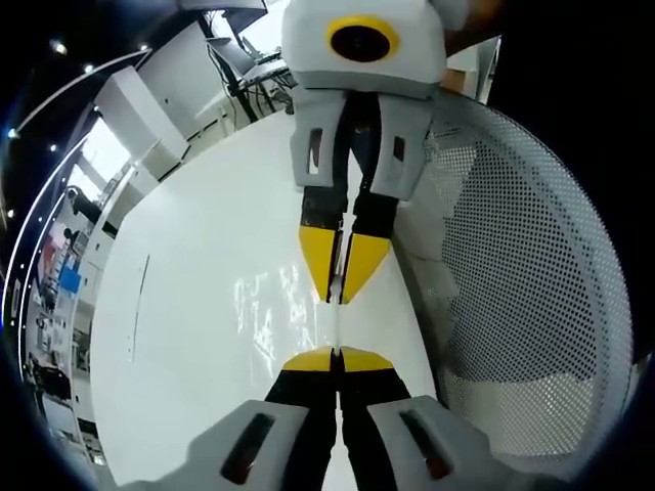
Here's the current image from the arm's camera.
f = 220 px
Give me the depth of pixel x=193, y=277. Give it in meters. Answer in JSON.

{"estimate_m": 0.336}

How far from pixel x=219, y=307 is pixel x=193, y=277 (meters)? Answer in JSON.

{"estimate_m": 0.104}

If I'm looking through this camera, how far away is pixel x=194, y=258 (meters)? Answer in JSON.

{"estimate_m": 0.362}

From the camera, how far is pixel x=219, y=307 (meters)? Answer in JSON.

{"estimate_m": 0.286}

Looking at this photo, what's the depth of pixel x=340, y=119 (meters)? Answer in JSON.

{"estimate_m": 0.105}

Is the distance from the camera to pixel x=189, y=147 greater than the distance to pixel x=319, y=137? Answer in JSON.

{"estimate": true}

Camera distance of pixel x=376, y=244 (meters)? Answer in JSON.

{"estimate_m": 0.122}

